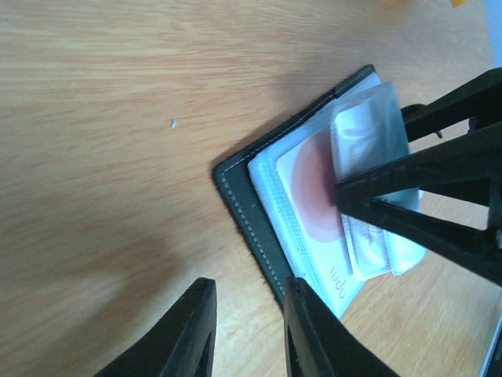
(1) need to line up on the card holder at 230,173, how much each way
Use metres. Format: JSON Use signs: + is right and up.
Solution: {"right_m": -0.01, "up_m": 0.02}
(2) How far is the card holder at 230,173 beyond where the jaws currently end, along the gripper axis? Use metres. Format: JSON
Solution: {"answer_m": 0.04}
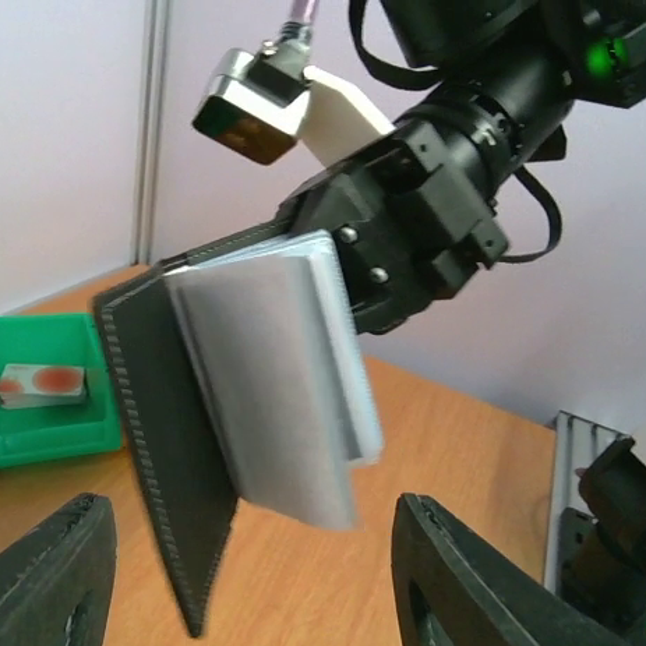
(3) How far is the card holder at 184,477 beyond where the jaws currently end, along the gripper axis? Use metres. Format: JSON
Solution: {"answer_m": 0.06}
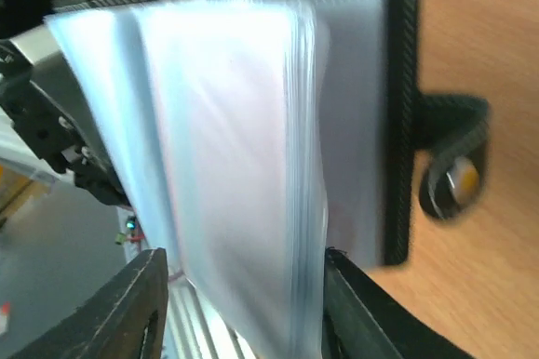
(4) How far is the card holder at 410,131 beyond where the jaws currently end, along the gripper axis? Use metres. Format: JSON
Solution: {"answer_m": 0.03}
